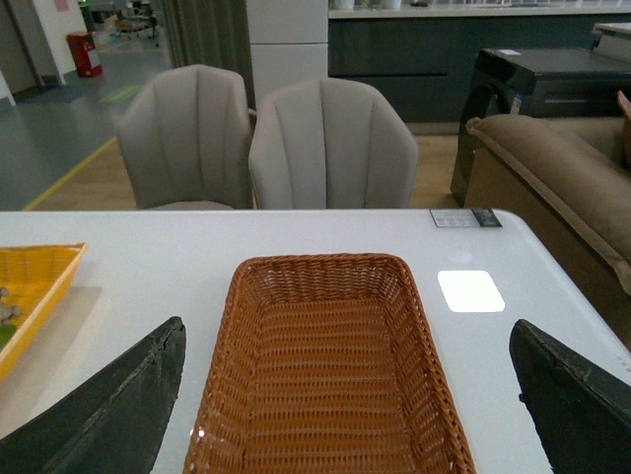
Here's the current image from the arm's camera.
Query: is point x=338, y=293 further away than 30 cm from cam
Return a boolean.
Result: True
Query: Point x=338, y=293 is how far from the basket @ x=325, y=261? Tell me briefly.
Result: Around 5.4 cm.
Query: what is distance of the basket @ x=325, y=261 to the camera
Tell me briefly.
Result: I'd say 55.9 cm.
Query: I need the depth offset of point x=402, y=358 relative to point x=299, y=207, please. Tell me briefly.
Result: Close to -71.5 cm.
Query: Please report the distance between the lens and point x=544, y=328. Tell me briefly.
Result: Close to 56.6 cm.
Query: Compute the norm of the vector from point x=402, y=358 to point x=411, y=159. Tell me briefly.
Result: approx 71.7 cm
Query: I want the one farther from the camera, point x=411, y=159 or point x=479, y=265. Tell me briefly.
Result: The farther one is point x=411, y=159.
